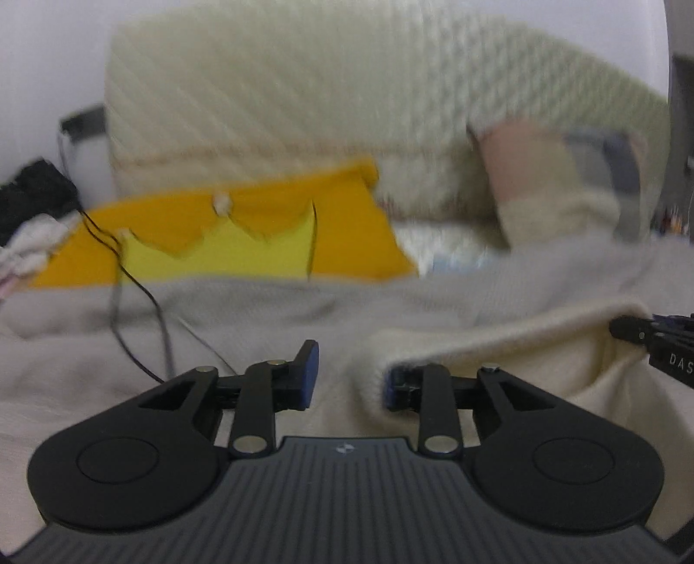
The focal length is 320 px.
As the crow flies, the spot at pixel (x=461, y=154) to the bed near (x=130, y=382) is 755 mm.
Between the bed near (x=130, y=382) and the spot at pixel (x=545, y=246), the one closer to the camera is the bed near (x=130, y=382).
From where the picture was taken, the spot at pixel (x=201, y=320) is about 322 mm away.
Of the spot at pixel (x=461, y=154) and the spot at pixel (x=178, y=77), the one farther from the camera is the spot at pixel (x=461, y=154).
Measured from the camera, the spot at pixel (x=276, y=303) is 357 mm away.
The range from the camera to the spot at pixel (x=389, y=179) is 698 mm.
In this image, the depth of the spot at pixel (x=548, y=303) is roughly 362 mm.
